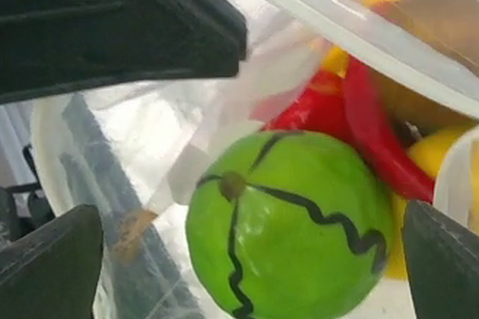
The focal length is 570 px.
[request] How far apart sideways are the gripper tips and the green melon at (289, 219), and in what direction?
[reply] Right: 1.1 centimetres
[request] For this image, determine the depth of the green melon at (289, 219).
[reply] 19.2 centimetres
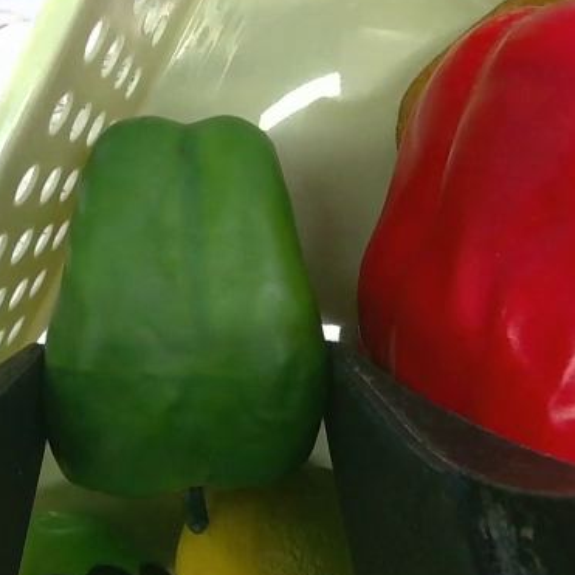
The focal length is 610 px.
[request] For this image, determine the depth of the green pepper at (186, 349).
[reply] 12.1 centimetres
